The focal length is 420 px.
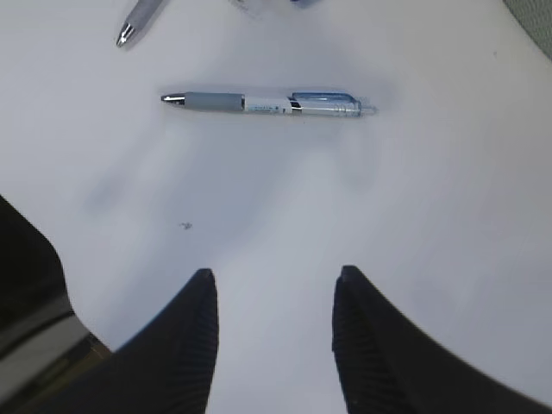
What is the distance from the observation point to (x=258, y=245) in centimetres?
30.4

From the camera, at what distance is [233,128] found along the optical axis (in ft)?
0.98

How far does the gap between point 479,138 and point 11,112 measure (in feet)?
1.08

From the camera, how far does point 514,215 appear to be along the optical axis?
32.7 cm

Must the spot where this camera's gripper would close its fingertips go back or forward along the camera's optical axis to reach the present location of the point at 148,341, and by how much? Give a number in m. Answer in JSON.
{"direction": "back", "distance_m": 0.041}

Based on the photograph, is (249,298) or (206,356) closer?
(206,356)

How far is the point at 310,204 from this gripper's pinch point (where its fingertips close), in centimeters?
18.9

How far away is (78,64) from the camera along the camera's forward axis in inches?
11.20

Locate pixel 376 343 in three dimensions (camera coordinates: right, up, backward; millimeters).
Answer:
(19, -29, -80)

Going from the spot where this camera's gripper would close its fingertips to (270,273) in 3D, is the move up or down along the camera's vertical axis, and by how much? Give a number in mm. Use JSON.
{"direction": "down", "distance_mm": 35}

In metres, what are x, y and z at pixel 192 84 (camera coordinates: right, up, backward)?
(-0.059, 0.073, -0.294)

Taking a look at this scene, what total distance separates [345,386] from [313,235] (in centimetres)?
20.2

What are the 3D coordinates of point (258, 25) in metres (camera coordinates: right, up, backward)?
(-0.013, 0.116, -0.297)

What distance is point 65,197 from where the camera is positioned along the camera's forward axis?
28.7 cm

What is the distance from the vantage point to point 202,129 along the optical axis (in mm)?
296

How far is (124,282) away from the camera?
0.29m

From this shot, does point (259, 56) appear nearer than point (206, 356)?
No

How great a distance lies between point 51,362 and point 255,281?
14.9 cm

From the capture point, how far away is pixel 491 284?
32.8 centimetres

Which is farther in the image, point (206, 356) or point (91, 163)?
point (91, 163)

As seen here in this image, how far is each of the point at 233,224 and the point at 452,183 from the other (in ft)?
0.55

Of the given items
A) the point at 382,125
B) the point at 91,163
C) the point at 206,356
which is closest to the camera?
the point at 206,356

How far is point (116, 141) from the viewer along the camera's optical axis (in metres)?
0.29

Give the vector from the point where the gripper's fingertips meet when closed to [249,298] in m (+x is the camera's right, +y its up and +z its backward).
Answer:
(-0.019, -0.053, -0.184)

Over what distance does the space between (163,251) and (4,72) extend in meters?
0.16

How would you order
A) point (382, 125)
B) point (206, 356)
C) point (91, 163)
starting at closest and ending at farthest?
point (206, 356), point (91, 163), point (382, 125)
